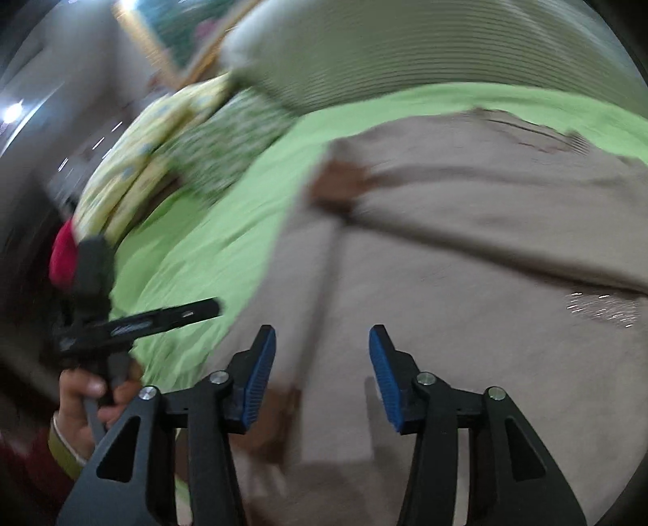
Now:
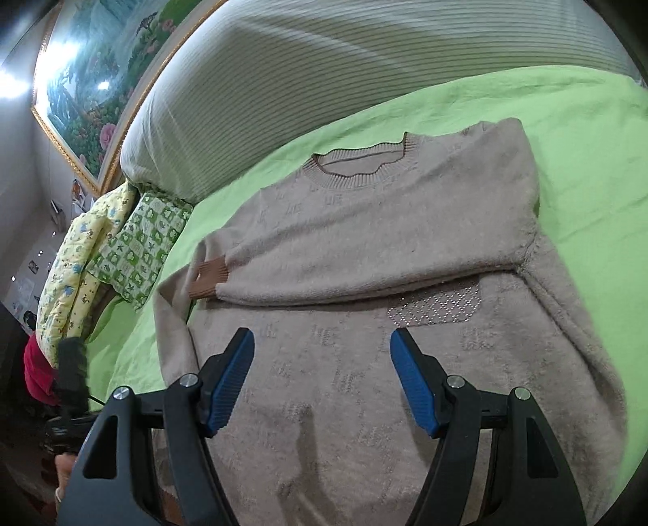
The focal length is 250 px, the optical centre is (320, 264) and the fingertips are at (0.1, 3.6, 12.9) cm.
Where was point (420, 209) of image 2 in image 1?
[595, 209]
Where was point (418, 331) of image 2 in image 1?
[591, 323]
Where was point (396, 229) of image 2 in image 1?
[575, 218]
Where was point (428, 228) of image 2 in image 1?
[604, 231]
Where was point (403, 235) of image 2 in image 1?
[582, 227]
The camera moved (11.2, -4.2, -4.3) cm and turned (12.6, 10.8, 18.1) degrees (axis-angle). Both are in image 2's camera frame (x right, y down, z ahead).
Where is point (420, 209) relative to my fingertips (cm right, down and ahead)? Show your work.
Same point in image 1: (595, 209)
Lens distortion: too large to triangulate
Estimated depth ≈ 21.1 cm
Right of the camera ≈ 9.1 cm
Down from the camera ≈ -5.0 cm
From the fingertips = (right, down, depth) - fingertips = (9.1, -5.0, 21.1) - (0.1, 3.6, 12.9) = (9.0, -8.6, 8.2) cm
Would the fingertips close on that exact spot? no
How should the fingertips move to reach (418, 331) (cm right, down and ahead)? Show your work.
Same point in image 1: (591, 323)
Lens distortion: too large to triangulate
Estimated depth ≈ 15.9 cm
Right of the camera ≈ 6.9 cm
Down from the camera ≈ 4.7 cm
From the fingertips = (right, down, depth) - fingertips = (6.9, 4.7, 15.9) - (0.1, 3.6, 12.9) = (6.8, 1.1, 3.0) cm
Would the fingertips close on that exact spot? no
